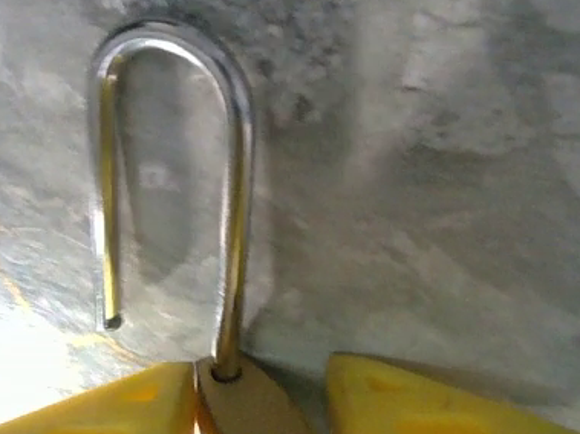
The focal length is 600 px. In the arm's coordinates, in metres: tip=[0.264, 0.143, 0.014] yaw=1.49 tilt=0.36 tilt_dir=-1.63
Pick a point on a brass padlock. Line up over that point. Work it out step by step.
Brass padlock: at (256, 421)
Spot straight below the gripper: (264, 387)
Offset right in the image ~ 0.001 m
Offset up in the image ~ -0.001 m
Image right, in the arm's axes = (cos(yaw), sin(yaw)) = (cos(1.49), sin(1.49)) = (0.081, 0.997)
Image up, in the arm's axes = (-sin(yaw), cos(yaw)) = (-0.997, 0.081)
Move = offset right * image right + offset up * image up = 0.001 * (0.081, 0.997) + (-0.001) * (-0.997, 0.081) = (0.001, 0.001) m
Goal = tip + move = (0.264, 0.143) + (0.001, 0.001) = (0.265, 0.144) m
Distance to move = sqrt(0.001**2 + 0.001**2) = 0.001 m
Already lined up (within 0.02 m)? 0.001 < 0.02, so yes
